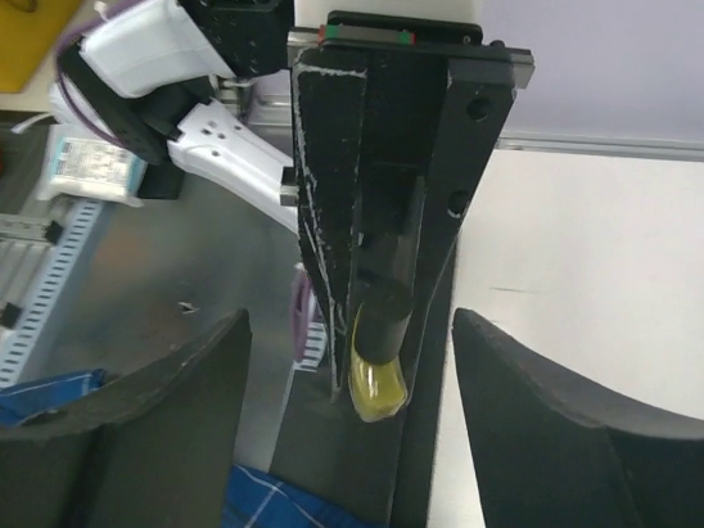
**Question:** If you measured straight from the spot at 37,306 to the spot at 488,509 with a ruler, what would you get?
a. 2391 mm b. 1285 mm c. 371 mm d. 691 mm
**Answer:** d

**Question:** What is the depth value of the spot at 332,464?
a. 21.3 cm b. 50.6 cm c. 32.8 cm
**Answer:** b

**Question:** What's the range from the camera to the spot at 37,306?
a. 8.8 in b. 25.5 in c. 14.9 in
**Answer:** b

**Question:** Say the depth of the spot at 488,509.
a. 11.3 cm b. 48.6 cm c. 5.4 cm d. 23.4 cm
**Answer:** a

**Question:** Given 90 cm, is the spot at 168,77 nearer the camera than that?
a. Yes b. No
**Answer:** a

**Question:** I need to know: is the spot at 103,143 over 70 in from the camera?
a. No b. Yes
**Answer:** a

